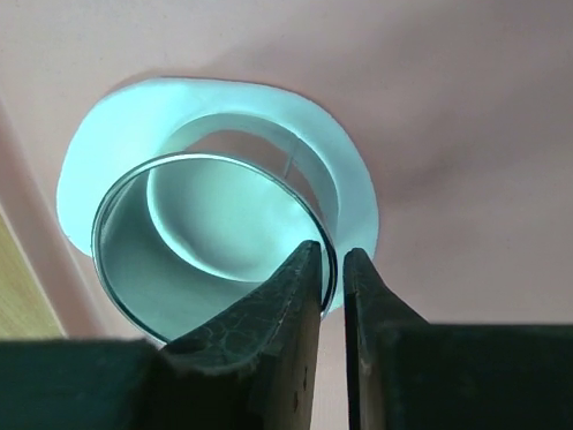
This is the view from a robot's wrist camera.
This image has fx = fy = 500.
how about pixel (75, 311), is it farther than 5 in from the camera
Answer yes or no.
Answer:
yes
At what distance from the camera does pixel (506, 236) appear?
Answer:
6.5 in
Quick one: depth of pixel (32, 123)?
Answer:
7.2 in
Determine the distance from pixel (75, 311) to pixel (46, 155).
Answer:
2.6 in
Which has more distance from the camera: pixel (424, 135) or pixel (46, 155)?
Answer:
pixel (46, 155)
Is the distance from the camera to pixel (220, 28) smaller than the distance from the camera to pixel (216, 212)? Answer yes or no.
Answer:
yes
